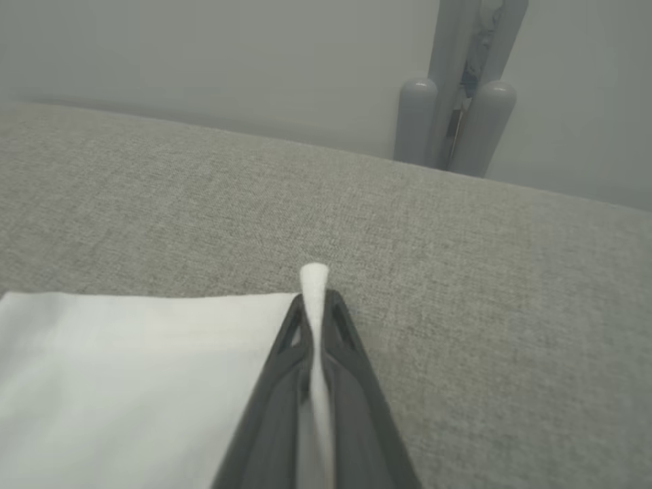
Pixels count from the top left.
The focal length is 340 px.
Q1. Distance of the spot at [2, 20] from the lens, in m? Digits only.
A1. 0.391

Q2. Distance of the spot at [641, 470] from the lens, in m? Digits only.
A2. 0.072

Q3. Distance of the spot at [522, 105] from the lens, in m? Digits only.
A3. 0.330

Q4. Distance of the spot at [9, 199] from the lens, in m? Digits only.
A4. 0.150

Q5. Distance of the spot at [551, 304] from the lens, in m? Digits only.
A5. 0.102

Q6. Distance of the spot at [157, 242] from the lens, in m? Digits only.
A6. 0.124

